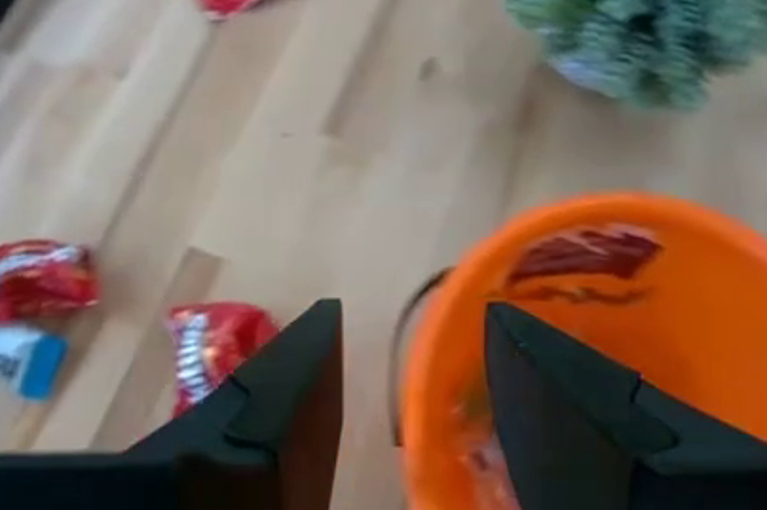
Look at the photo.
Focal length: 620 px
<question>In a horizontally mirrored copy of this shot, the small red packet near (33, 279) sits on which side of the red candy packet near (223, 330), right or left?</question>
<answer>right</answer>
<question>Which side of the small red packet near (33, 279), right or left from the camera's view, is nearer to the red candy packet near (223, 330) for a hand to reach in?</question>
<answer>right</answer>
